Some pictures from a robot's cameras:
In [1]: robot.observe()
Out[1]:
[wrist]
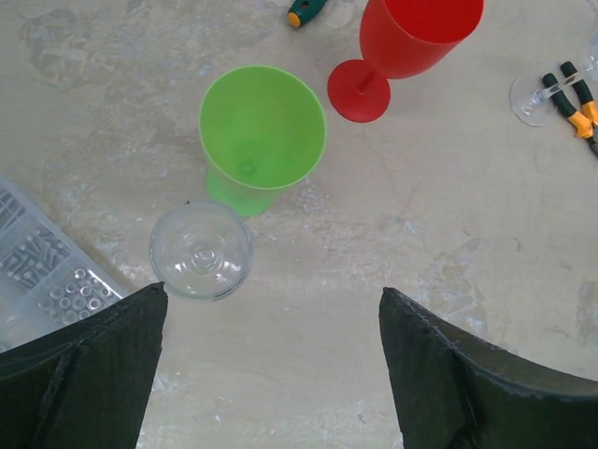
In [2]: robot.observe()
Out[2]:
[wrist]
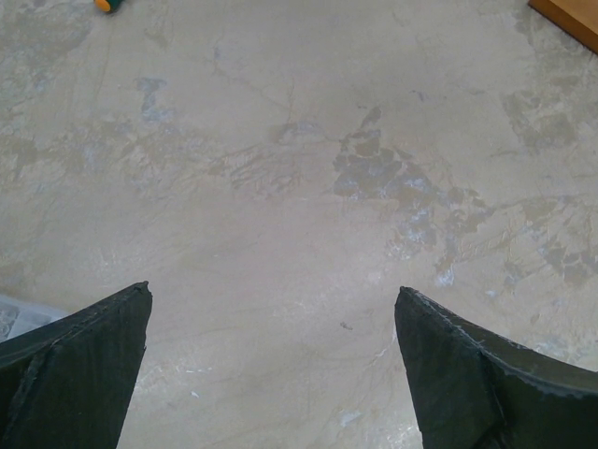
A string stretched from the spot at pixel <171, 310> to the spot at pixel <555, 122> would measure 469 millimeters.
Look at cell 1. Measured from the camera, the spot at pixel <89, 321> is 103 millimeters away.
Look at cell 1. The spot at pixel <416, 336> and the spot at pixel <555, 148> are 513 millimeters apart.
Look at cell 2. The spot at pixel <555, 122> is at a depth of 464 millimeters.
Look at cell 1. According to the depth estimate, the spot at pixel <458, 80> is 488 millimeters from the camera.
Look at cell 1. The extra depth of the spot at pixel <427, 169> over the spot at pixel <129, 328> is 355 millimeters.
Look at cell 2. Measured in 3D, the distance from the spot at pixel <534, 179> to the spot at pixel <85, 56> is 510 millimeters.
